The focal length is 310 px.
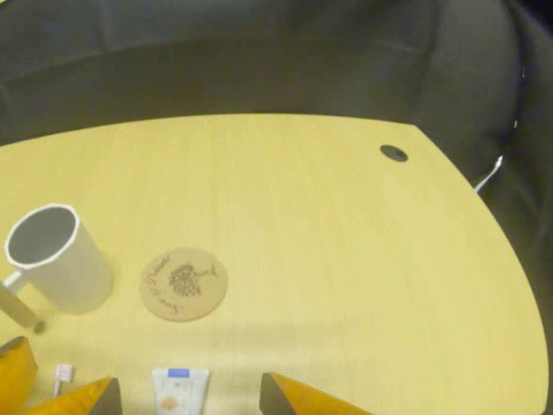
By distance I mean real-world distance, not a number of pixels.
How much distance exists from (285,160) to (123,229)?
0.892 feet

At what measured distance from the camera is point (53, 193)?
0.381 metres

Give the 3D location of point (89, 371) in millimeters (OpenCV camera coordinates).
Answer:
(-166, 172, 199)

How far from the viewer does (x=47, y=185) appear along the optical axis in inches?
15.58

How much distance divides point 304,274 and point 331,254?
1.81 inches

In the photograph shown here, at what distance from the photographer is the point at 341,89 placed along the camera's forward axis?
22.79 inches

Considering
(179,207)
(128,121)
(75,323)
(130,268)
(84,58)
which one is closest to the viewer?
(75,323)

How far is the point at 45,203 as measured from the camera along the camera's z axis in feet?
1.185

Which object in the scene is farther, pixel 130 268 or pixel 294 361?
pixel 130 268

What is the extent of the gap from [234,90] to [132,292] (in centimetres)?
46.9

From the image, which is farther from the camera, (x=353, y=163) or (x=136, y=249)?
(x=353, y=163)

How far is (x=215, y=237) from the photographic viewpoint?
1.121 feet

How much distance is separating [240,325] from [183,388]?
3.40 inches

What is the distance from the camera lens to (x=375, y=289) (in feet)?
1.014

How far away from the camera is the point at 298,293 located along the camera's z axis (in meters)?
0.296

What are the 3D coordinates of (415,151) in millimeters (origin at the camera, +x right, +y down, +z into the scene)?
(290, -135, 559)

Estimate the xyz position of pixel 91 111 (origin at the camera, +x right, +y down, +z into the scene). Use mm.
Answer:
(-369, -251, 522)

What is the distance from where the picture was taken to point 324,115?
626 mm

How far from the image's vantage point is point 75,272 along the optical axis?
0.208 metres

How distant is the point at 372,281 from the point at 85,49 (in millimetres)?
643

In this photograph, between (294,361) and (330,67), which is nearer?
(294,361)

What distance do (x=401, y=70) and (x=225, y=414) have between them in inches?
28.00

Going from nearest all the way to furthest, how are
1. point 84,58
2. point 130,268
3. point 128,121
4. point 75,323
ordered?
point 75,323 → point 130,268 → point 84,58 → point 128,121
